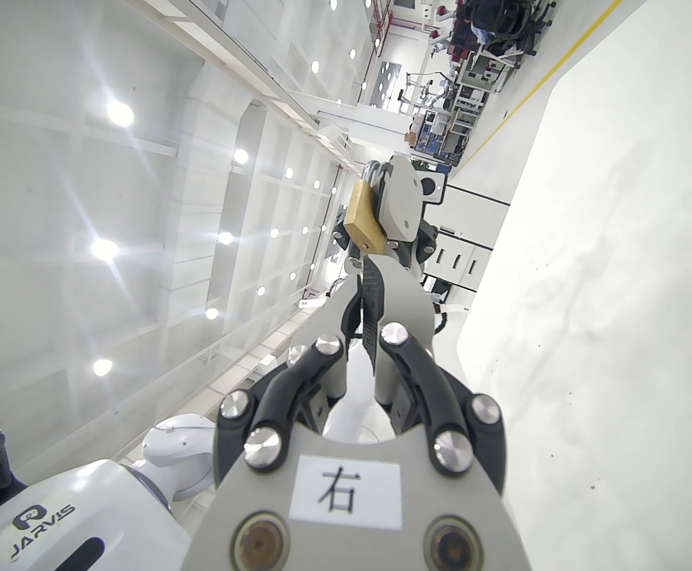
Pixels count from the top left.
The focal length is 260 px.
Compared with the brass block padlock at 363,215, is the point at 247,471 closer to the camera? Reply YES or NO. YES
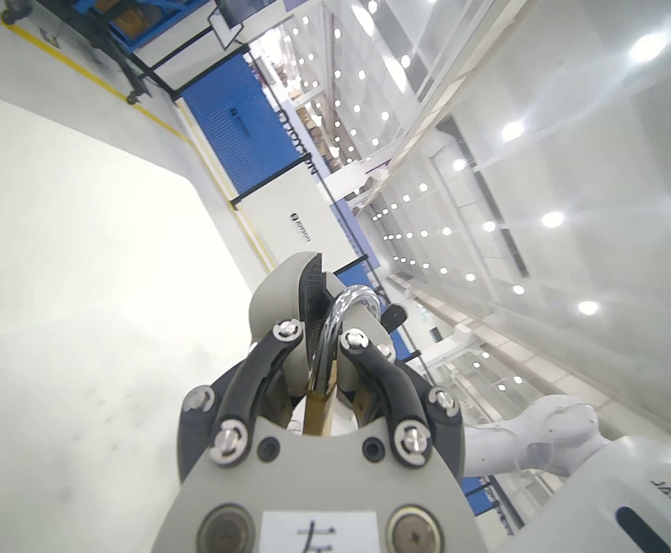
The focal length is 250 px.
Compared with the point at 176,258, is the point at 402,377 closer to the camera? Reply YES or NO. YES
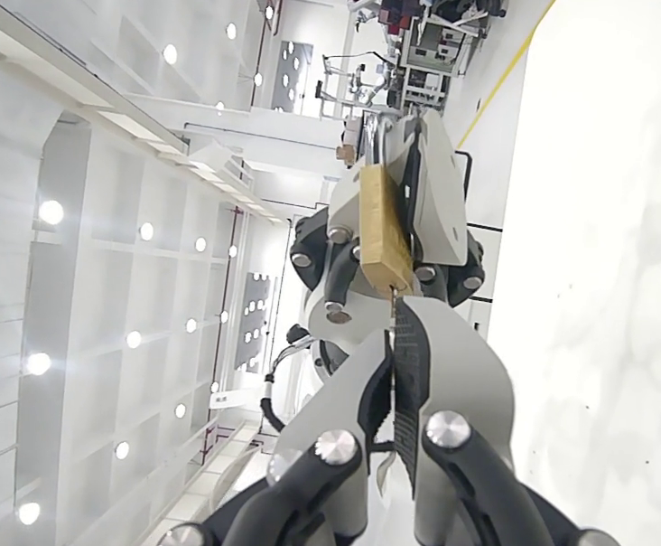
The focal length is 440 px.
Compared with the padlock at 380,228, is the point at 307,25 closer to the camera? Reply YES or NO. NO
